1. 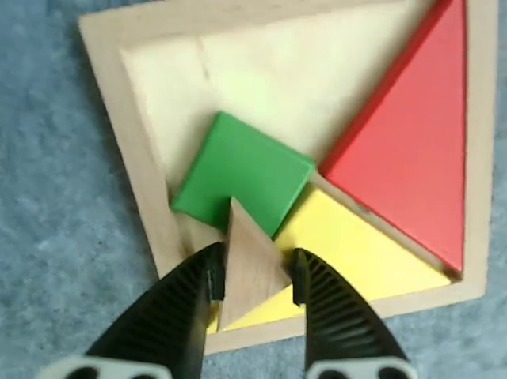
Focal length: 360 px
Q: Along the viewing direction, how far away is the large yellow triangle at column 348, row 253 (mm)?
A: 126
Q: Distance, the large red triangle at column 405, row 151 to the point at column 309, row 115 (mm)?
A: 33
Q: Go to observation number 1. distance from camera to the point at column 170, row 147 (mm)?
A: 115
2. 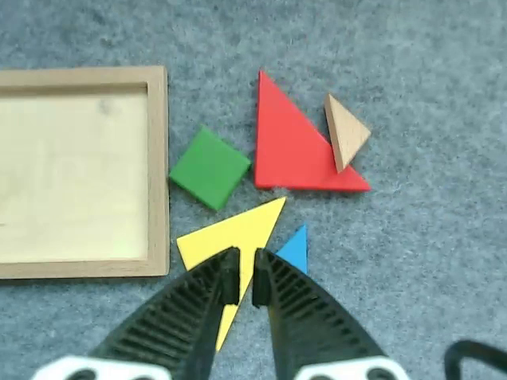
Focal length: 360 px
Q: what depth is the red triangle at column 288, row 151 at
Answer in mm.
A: 205
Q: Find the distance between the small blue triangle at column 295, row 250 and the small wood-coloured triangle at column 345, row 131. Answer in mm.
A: 73
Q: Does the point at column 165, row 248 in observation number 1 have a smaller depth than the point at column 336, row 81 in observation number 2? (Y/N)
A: Y
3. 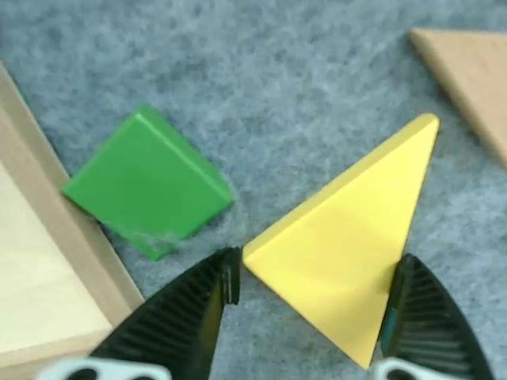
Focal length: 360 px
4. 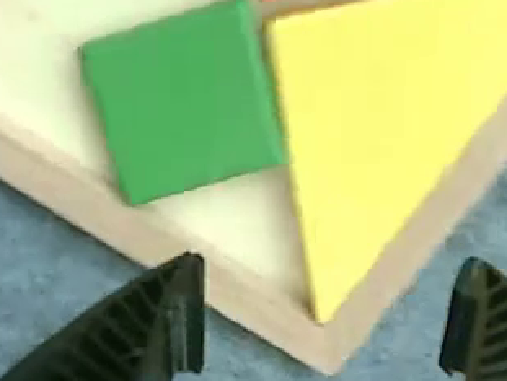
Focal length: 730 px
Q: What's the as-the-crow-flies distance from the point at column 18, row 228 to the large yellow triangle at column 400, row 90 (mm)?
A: 90
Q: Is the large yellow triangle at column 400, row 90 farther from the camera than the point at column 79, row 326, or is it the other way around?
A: large yellow triangle at column 400, row 90
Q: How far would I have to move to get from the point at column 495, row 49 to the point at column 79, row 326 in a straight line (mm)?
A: 94
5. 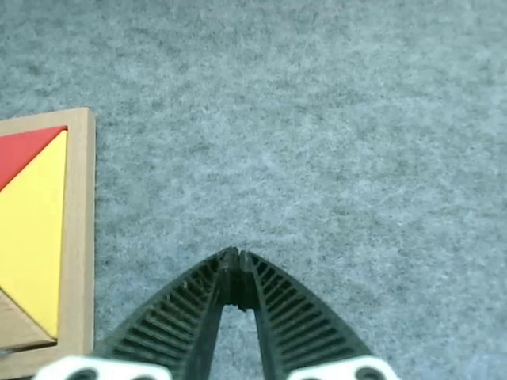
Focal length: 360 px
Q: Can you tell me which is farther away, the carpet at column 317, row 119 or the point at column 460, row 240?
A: carpet at column 317, row 119
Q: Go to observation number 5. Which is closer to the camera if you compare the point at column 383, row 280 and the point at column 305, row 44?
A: point at column 383, row 280
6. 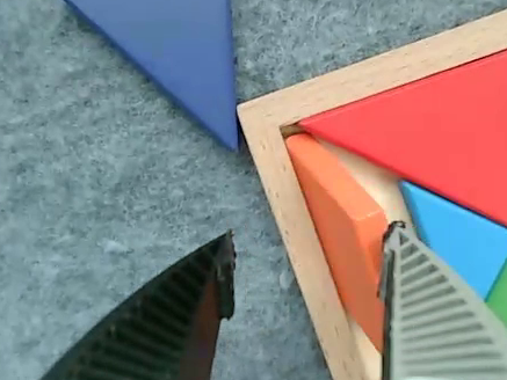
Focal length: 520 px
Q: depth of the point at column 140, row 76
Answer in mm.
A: 151
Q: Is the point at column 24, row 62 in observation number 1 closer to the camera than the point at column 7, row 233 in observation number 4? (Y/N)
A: Y
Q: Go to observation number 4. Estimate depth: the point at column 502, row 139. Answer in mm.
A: 150
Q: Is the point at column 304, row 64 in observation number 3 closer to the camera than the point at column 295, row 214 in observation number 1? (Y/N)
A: Y
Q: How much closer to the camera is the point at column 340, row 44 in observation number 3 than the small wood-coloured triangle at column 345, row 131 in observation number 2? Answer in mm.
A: 111
